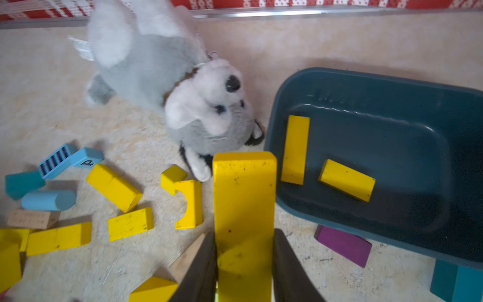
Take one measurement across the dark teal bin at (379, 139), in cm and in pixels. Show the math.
True size ≈ 16.7 cm
Edge pixels: (369, 238), (392, 77)
Size in the image = √((392 − 369)² + (238 − 77)²) = 163 px
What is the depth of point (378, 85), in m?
0.20
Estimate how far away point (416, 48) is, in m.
0.27
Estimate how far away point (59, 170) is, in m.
0.29
